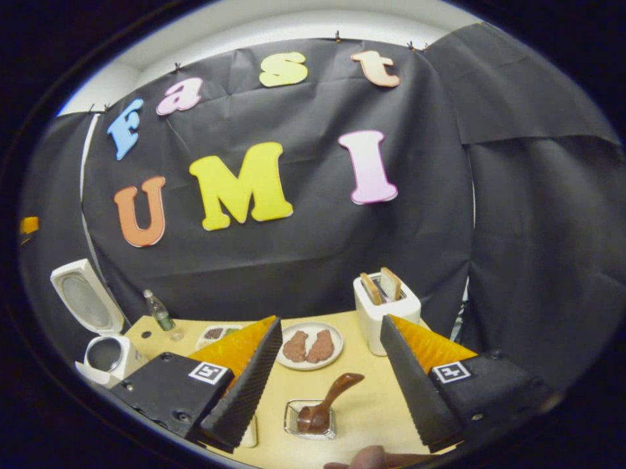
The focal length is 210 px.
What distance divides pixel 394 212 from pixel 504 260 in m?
0.511

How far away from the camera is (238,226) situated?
2.427 ft

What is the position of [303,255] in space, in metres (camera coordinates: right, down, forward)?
(-0.035, 0.087, 0.763)

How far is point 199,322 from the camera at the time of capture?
67.5 centimetres

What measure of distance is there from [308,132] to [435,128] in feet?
1.777

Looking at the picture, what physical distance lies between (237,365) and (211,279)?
2.580 ft

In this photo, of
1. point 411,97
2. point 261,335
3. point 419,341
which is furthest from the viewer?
point 411,97

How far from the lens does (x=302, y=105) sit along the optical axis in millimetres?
680

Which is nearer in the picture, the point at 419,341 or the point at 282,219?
the point at 419,341

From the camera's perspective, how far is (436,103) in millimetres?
646

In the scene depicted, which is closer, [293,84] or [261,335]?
[261,335]

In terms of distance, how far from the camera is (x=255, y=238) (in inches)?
29.49

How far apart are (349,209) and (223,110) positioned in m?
0.698

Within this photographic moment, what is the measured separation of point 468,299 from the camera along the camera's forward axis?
76.4 centimetres

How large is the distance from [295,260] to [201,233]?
15.31 inches

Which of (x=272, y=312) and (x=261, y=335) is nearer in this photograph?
(x=261, y=335)

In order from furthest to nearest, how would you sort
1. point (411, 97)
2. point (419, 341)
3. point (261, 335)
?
point (411, 97)
point (261, 335)
point (419, 341)

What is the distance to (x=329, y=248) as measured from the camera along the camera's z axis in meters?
0.760

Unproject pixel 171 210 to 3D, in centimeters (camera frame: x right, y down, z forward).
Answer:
(-57.7, -11.5, 71.0)

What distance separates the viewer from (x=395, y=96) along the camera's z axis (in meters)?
0.657

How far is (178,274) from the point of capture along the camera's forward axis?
0.747 meters

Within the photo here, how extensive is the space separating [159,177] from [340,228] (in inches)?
31.40

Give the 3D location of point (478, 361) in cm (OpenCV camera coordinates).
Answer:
(7.3, 6.5, 5.4)
